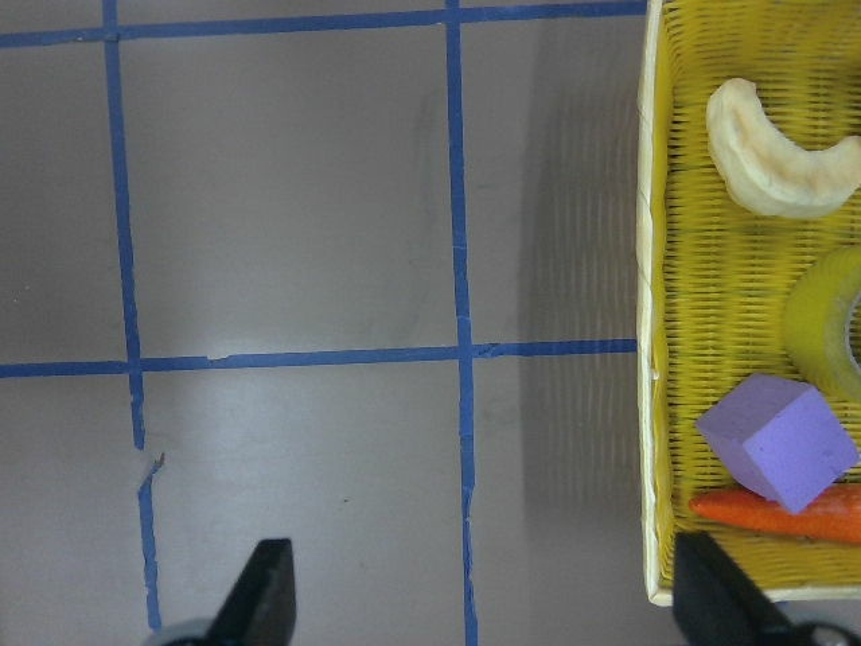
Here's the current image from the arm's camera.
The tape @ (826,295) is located 354 millimetres from the end effector's fingertips.
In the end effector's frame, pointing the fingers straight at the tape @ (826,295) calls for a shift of 243 millimetres to the right and 48 millimetres up.
